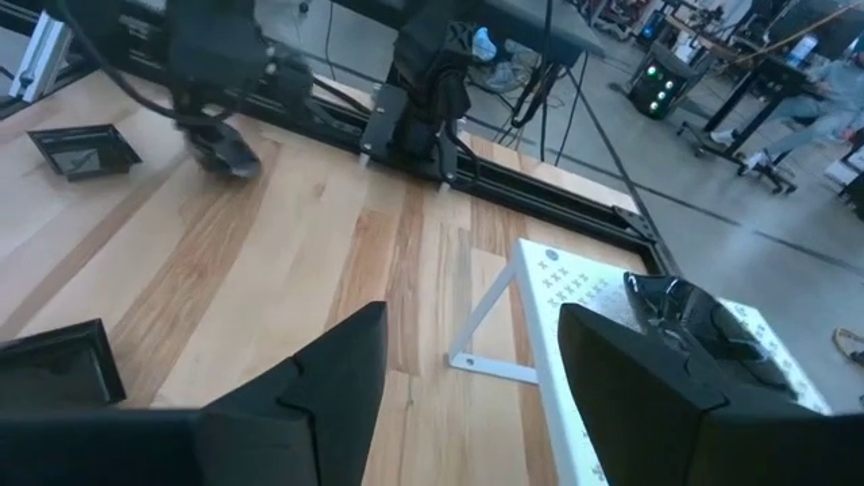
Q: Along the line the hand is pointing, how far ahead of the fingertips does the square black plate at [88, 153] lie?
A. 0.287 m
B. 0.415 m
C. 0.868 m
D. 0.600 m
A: A
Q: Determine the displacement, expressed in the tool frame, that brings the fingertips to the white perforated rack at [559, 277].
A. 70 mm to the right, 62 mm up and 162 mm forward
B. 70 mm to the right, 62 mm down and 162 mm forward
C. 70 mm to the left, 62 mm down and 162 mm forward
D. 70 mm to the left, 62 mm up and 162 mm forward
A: B
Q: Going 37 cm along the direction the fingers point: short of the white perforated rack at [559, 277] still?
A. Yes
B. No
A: B
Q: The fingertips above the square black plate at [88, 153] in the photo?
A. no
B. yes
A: A
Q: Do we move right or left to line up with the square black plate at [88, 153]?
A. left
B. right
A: A
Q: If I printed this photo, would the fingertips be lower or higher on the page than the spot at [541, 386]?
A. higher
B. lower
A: A
